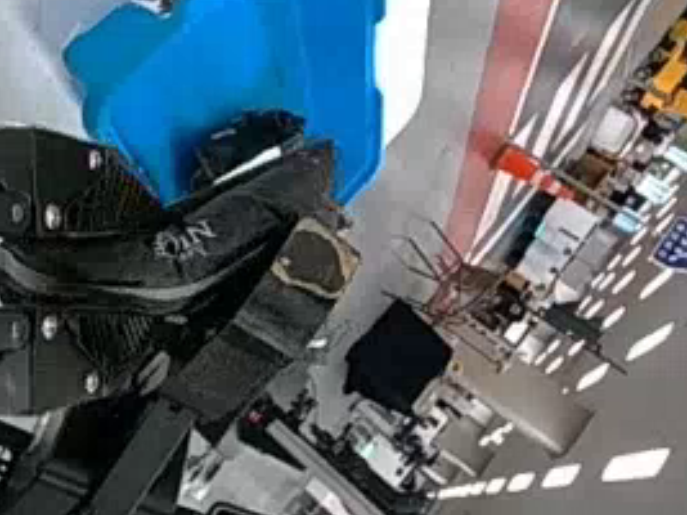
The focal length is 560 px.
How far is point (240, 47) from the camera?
433mm

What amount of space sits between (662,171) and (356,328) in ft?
23.527

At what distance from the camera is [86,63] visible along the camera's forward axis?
299 mm

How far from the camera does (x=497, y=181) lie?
5463 millimetres

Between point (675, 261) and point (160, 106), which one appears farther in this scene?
point (675, 261)

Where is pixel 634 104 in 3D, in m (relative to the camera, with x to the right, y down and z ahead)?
(4.503, -2.373, 8.707)

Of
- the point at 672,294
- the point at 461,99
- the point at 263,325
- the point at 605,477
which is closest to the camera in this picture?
the point at 263,325

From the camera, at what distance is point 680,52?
28.623ft

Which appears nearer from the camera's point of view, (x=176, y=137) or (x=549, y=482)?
(x=176, y=137)

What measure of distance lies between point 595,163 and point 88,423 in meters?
9.499

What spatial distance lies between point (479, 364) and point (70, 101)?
762.3cm

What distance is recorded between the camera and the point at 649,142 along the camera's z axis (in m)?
9.184

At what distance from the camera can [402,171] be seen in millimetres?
3347

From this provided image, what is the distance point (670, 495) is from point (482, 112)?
10.150 ft

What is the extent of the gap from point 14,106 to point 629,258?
9670mm

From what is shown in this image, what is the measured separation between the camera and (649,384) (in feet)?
18.600

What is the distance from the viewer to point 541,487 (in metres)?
6.439

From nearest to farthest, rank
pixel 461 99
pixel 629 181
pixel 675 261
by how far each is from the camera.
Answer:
1. pixel 461 99
2. pixel 675 261
3. pixel 629 181

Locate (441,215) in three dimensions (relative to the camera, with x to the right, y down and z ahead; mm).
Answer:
(792, -343, 4562)

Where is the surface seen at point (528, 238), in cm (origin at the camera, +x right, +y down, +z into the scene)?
(286.2, -29.3, 866.8)

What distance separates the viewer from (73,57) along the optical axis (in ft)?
1.014

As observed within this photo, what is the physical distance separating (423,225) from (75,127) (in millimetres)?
4049

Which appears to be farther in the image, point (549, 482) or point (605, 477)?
point (549, 482)
